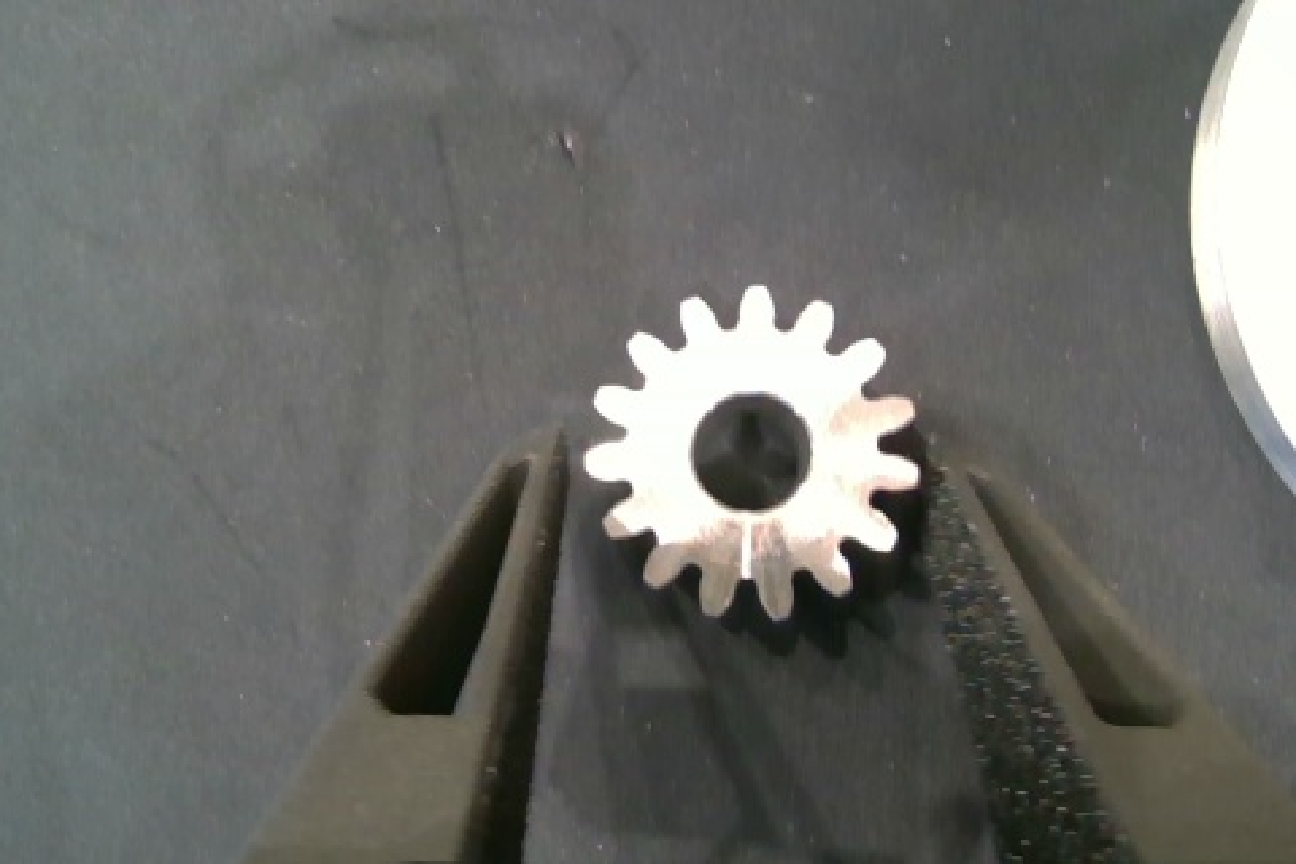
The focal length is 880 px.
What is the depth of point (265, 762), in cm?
14.0
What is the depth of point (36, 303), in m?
0.143
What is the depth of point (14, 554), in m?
0.143
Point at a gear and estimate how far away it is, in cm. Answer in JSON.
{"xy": [749, 457], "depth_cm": 13.6}
